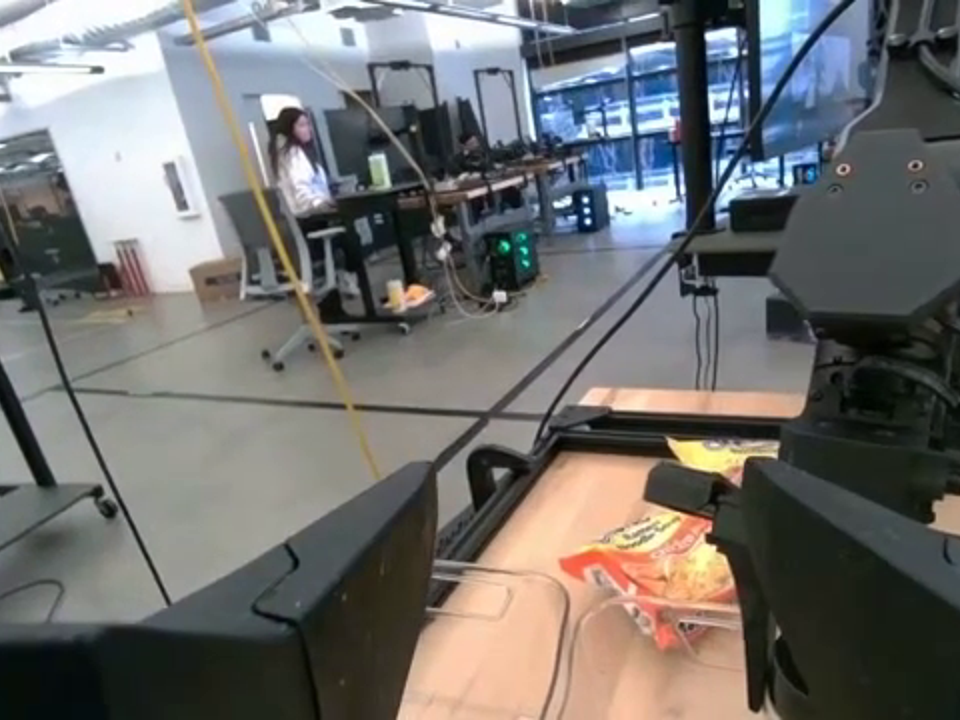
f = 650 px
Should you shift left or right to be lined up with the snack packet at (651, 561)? The snack packet at (651, 561)? right.
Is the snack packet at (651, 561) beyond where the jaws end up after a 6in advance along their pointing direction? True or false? true
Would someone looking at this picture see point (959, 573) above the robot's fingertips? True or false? False.
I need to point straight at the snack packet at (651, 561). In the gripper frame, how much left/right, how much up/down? Shift 3.1in right and 9.3in down.
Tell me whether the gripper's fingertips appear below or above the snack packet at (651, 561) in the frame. In the frame, the gripper's fingertips are above the snack packet at (651, 561).
